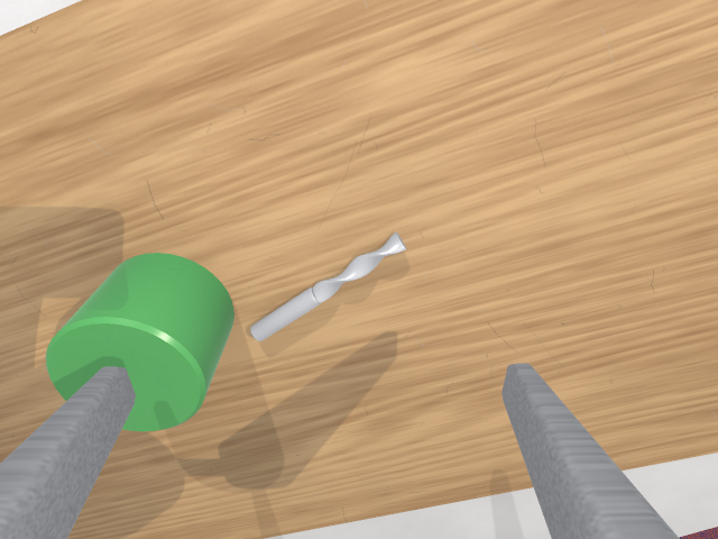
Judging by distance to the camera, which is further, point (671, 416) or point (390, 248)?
point (671, 416)

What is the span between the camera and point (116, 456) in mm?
220

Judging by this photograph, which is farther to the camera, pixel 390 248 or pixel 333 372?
pixel 333 372

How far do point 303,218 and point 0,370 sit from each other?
15.1cm

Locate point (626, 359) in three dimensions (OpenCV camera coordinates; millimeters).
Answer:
(112, 38, 188)

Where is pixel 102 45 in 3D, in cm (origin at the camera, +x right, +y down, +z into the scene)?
(-7.3, -6.4, 12.8)

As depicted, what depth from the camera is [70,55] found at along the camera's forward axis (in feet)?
0.423

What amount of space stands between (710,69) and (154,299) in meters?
0.179

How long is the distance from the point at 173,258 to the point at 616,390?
0.626ft

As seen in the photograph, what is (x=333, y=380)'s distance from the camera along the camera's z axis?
19.4 cm

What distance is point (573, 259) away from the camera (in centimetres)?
16.3

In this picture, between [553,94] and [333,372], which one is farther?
[333,372]

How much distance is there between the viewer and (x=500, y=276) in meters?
0.167

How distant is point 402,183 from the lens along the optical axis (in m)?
0.149

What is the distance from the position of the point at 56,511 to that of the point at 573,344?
6.96 inches

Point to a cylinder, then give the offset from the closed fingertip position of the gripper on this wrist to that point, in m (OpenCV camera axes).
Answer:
(148,337), offset (-0.050, -0.012, 0.004)

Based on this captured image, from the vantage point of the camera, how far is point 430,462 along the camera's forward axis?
0.222m

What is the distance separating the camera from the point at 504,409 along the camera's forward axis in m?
0.203
